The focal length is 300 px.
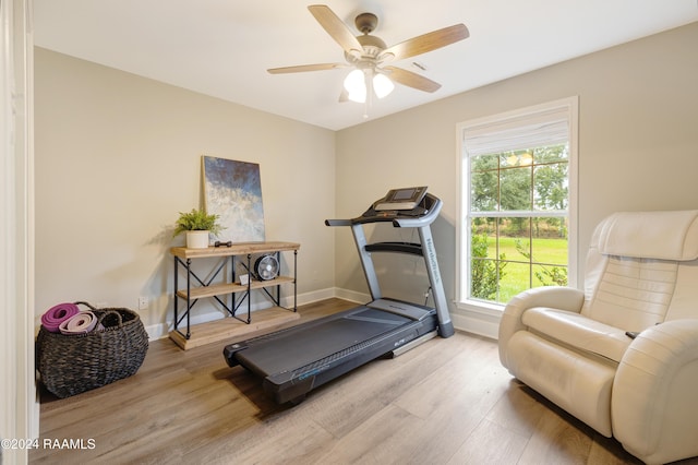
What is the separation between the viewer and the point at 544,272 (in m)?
2.87

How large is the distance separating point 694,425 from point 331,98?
11.7 feet

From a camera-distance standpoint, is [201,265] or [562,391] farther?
[201,265]

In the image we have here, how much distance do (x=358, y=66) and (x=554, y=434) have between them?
8.36ft

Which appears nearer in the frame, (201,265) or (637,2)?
(637,2)

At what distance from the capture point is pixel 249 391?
2078mm

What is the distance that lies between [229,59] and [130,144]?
122cm

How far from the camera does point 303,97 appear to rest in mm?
3316

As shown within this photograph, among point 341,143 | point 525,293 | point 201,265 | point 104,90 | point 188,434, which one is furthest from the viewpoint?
point 341,143

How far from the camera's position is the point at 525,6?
190 cm

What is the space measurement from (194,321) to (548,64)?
417 centimetres

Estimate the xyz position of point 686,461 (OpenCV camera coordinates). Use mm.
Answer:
(1631, 1104, 1463)

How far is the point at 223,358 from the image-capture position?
2.56 meters

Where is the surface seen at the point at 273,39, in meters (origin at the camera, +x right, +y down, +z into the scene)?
(-0.57, -1.44, 2.27)

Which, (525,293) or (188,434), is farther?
(525,293)

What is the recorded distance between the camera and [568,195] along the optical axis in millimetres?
2598

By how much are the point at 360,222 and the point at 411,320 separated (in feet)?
3.53

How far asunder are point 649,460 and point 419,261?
2.36m

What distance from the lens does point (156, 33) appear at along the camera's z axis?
220cm

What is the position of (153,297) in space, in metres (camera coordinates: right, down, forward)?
(-1.90, 0.63, 2.93)

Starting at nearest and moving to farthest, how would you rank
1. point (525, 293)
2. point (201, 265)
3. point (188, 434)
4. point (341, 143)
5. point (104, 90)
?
point (188, 434)
point (525, 293)
point (104, 90)
point (201, 265)
point (341, 143)

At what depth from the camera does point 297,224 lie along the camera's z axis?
414 centimetres

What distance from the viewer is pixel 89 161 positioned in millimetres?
2588
